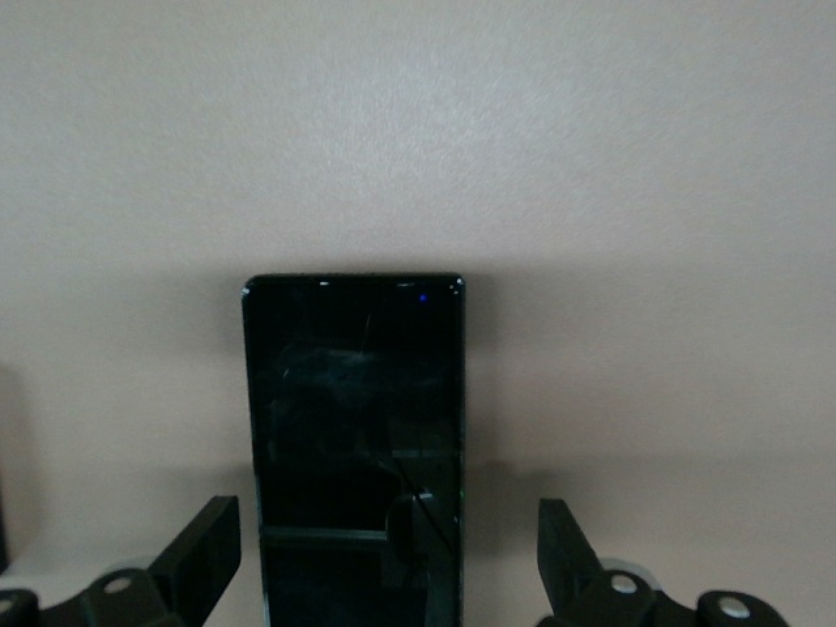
(1) Tell me the gap between the fingertips and the long black phone.
A) 3.1 cm
B) 4.8 cm
Solution: A
